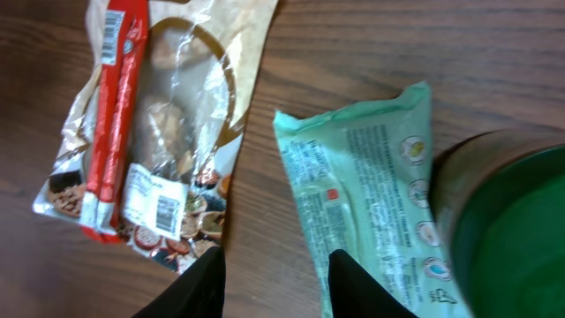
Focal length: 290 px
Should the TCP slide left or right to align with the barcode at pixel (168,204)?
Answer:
left
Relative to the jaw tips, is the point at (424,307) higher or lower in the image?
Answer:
lower
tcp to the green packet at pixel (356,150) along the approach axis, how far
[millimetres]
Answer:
around 52 millimetres
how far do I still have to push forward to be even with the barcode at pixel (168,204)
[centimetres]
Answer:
around 7.9 centimetres
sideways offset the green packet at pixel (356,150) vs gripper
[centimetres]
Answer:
right by 3.6 centimetres
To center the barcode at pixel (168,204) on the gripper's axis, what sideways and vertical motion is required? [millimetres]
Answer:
left by 71 millimetres / down by 30 millimetres
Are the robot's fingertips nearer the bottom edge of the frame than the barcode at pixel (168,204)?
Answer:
yes
